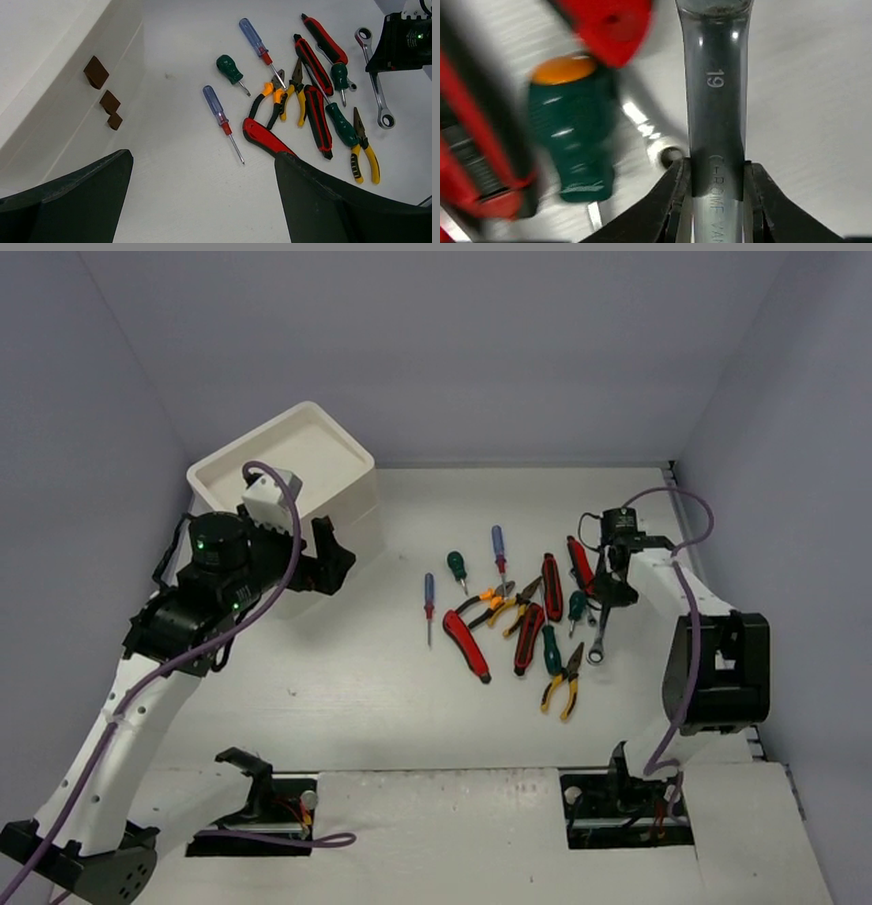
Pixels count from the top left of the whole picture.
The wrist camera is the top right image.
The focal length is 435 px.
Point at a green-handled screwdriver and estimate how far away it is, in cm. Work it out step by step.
Pixel: (570, 140)
Opposite edges: (529, 126), (614, 129)
Apparent size = sqrt((614 - 529)^2 + (129 - 126)^2) = 85 px
Actual size ≈ 3.1 cm
Distance from the camera = focal length * actual size / apparent size = 435 * 3.1 / 85 = 15.9 cm
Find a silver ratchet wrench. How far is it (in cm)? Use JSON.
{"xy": [719, 68], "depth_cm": 12.3}
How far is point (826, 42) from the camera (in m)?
0.184
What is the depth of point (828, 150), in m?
0.205
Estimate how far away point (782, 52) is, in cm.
18.4
